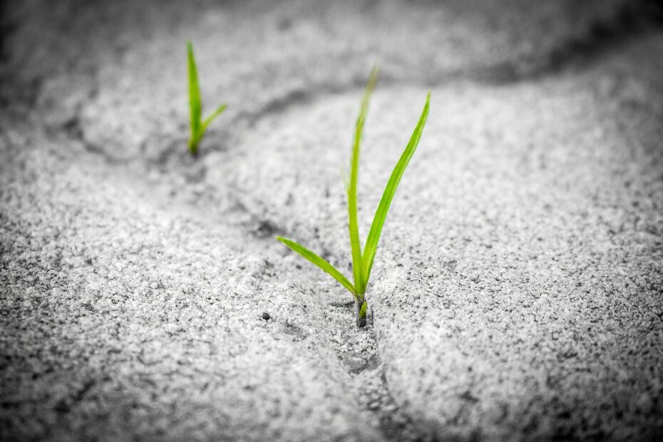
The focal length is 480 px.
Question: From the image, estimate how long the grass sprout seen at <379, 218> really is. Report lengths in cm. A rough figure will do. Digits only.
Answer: 5

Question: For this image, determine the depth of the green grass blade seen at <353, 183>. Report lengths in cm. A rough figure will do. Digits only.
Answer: 9

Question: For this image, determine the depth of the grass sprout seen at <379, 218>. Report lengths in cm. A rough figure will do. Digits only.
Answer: 10

